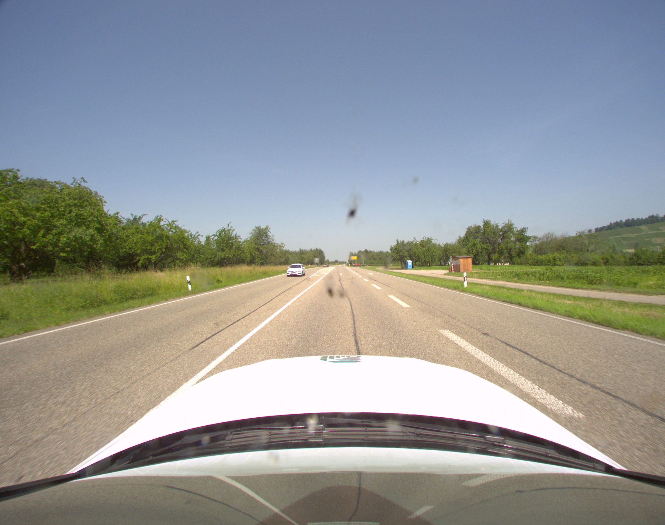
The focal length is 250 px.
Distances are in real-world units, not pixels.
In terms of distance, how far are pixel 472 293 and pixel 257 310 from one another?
31.8ft

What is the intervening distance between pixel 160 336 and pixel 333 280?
16.8 metres

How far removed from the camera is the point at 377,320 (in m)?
6.54

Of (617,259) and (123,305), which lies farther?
(617,259)

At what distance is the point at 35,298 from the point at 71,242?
268 inches

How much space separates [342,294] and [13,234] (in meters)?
17.8

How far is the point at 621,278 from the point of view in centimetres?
1430

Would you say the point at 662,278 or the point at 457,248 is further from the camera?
the point at 457,248

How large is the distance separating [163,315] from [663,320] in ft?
44.8

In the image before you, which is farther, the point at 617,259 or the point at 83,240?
the point at 617,259

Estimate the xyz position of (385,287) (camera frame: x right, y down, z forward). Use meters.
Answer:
(2.92, 1.57, 15.13)

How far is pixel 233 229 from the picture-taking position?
38.6m

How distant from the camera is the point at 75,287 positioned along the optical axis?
1004 cm

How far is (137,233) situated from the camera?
1138 inches

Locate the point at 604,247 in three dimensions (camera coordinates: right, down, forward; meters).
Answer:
(83.62, -4.27, 77.75)

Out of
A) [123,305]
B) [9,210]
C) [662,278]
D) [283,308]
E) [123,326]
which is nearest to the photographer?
[123,326]

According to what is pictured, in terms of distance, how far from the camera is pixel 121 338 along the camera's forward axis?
5.13m

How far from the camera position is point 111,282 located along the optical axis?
12.0m

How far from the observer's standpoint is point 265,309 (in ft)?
27.2

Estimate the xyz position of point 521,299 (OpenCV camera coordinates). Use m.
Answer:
(6.37, 1.33, 8.61)

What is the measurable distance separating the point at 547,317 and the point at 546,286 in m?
13.5

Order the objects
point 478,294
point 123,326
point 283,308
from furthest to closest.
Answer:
point 478,294 > point 283,308 > point 123,326

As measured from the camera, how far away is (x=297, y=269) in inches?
1172
